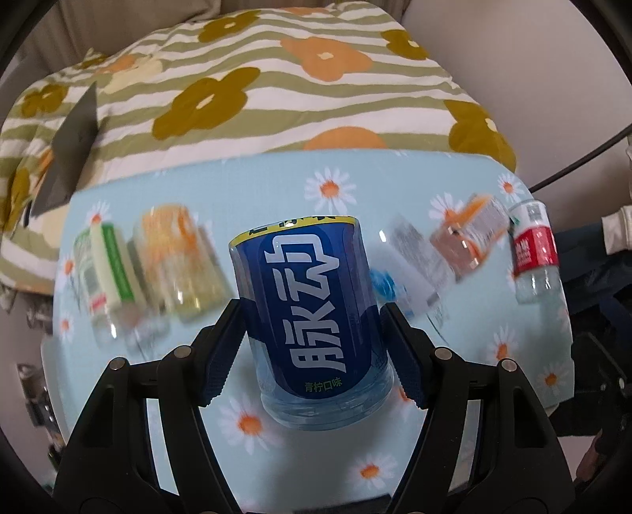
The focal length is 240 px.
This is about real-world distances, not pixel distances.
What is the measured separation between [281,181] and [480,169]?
0.287 metres

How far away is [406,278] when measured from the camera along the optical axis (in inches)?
6.65

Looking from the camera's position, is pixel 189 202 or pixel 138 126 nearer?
pixel 189 202

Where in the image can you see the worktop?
[245, 455]

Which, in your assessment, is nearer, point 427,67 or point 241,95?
point 241,95

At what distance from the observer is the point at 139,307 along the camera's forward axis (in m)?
0.162

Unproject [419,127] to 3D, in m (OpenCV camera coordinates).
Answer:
(0.220, -0.242, 0.436)

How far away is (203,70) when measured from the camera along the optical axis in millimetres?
558

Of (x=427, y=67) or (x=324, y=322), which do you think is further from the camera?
(x=427, y=67)

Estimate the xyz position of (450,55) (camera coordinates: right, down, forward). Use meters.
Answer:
(0.603, -0.833, 0.712)

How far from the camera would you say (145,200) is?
222mm

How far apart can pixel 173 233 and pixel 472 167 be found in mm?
372

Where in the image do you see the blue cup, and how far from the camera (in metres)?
(312, 316), 0.083 metres

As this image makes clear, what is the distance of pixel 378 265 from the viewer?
17.6 centimetres

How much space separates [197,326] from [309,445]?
0.152 metres

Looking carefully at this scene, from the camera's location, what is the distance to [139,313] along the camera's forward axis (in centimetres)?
16.4

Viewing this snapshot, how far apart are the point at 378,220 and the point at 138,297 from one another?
238mm

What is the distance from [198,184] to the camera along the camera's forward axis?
9.24 inches

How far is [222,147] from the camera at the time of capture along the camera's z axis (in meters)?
0.448
